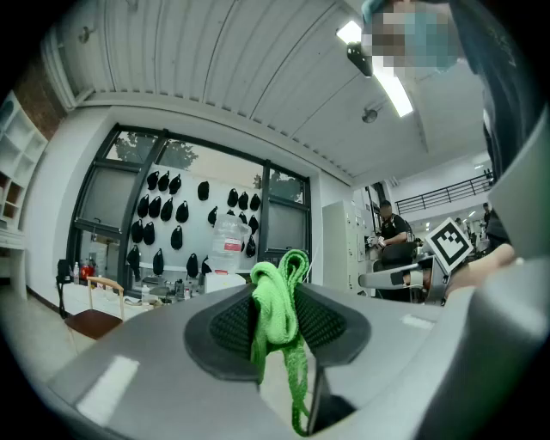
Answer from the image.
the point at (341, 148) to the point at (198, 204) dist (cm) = 249
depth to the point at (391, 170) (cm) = 205
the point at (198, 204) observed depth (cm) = 148
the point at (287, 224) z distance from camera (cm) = 202
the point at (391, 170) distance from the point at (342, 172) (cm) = 107
